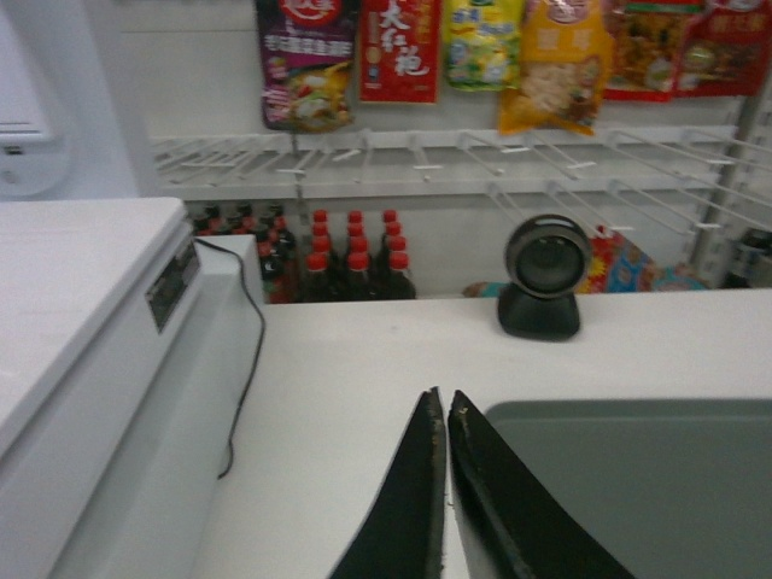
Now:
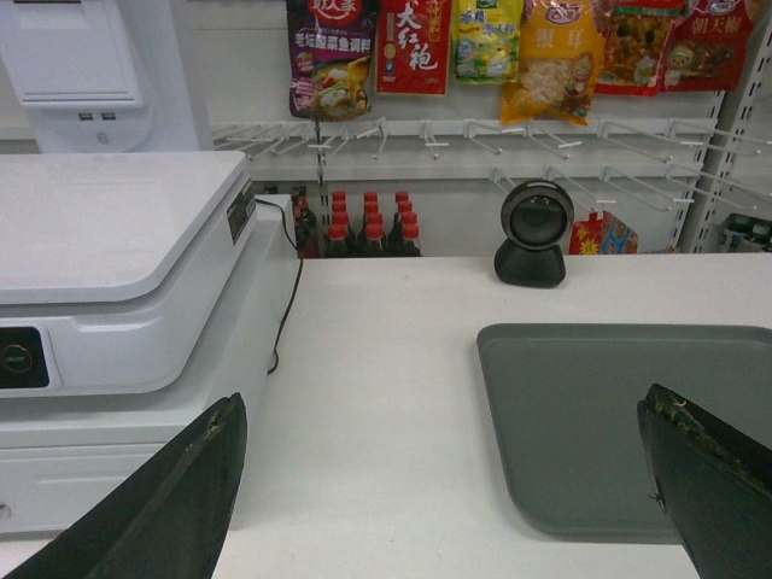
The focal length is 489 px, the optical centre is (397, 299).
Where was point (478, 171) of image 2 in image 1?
[473, 186]
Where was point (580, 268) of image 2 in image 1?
[598, 313]
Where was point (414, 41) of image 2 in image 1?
[400, 43]
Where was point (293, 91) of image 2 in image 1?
[265, 100]
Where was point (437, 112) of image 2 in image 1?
[427, 122]
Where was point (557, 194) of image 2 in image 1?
[572, 233]
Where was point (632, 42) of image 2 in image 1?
[644, 43]
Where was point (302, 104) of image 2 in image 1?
[276, 115]
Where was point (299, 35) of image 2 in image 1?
[270, 38]
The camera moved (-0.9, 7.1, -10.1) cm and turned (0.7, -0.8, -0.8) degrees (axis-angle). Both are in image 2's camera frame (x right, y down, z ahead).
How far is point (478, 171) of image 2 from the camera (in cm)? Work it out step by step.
In image 1: (473, 186)
Lens distortion: small
Corrected for the turn = (473, 186) rotated by (-0.7, 0.8, 0.8) degrees = (481, 193)
Disparity in y = 193 - 171 = 22 px
Pixels from centre = 193 - 299 = -106 px
Depth = (focal length * move down - pixels from centre * move ahead) / disparity = (489 * 7.1 - (-106) * (-10.1)) / 22 = (3471.9 - 1070.6) / 22 = 2401.3 / 22 = 109.2 cm
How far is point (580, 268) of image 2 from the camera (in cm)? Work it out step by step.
In image 1: (598, 313)
Lens distortion: small
Corrected for the turn = (598, 313) rotated by (-0.7, 0.8, 0.8) degrees = (606, 322)
Disparity in y = 322 - 268 = 54 px
Pixels from centre = 322 - 299 = 23 px
Depth = (focal length * move down - pixels from centre * move ahead) / disparity = (489 * 7.1 - 23 * (-10.1)) / 54 = (3471.9 - (-232.3)) / 54 = 3704.2 / 54 = 68.6 cm
